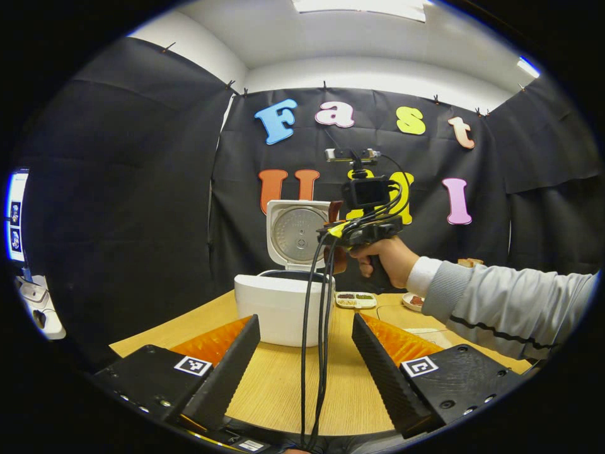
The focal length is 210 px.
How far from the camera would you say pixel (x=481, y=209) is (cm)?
74.6 cm.
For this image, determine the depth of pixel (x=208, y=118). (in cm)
84.9 cm.
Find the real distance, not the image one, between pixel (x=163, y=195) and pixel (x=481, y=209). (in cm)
153.7 cm.
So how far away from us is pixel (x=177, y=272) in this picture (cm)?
78.2 cm.
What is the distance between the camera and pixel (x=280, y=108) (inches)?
37.7 in.
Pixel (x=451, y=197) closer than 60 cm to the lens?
No.
